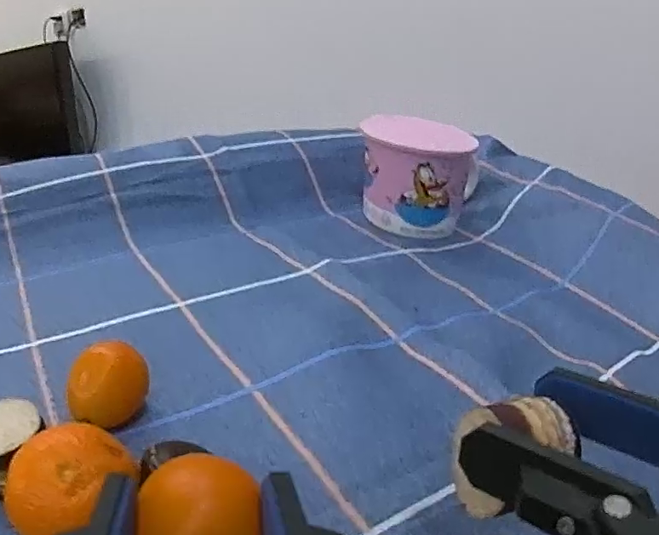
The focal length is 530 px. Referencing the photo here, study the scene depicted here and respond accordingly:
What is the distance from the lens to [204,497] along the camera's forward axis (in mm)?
106

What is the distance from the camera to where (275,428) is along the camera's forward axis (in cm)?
20.8

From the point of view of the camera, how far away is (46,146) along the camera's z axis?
1.502 meters

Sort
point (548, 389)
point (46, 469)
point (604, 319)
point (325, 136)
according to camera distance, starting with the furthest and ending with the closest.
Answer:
1. point (325, 136)
2. point (604, 319)
3. point (548, 389)
4. point (46, 469)

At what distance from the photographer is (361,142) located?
51.0 centimetres

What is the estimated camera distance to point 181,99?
4.524 feet

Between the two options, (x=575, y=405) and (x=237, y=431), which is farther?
(x=237, y=431)

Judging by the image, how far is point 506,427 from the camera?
12.6 cm

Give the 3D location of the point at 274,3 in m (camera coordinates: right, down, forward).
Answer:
(-0.094, -0.641, 1.145)

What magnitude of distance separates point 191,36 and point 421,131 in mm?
1077

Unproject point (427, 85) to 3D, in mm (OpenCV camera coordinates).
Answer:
(225, -390, 1062)

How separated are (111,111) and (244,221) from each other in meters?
1.327

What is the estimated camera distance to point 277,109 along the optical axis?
1.258m

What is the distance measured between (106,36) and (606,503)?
1695 mm

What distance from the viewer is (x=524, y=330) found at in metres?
0.306

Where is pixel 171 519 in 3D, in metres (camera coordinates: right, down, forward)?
(-0.034, 0.056, 0.102)

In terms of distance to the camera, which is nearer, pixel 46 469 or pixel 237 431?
pixel 46 469

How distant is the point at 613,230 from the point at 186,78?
124.3 centimetres

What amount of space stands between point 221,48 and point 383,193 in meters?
1.025

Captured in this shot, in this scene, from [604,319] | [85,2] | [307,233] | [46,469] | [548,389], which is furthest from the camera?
[85,2]

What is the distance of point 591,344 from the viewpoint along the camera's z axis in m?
0.293

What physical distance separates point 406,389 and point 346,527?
0.279 ft

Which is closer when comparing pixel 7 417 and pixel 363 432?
pixel 7 417
